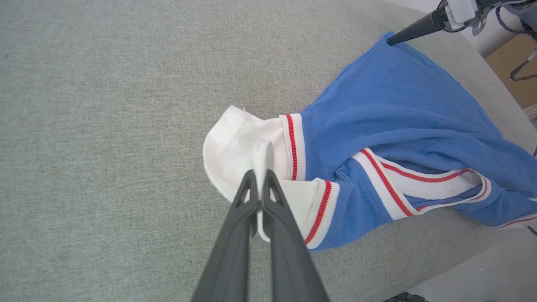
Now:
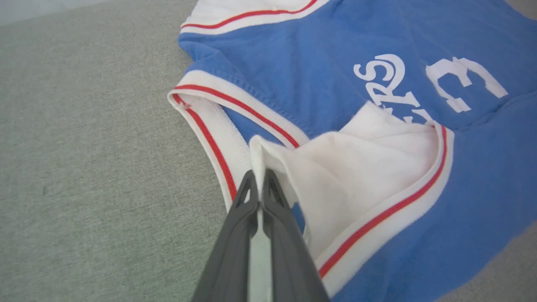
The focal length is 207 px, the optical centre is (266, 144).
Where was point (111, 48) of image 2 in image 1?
out of view
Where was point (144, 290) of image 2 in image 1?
[65, 133]
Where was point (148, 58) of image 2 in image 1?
out of view
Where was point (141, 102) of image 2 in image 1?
[102, 19]
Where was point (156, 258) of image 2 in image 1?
[80, 115]
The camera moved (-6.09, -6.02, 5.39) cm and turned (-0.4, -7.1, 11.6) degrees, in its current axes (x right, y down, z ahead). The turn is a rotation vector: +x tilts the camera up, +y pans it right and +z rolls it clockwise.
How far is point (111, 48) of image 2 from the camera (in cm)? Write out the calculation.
In image 1: out of view, so can't triangulate
Depth: about 19.1 cm
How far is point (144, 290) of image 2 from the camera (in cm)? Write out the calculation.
In image 1: (65, 133)
Lens distortion: too large to triangulate
Depth: about 10.8 cm
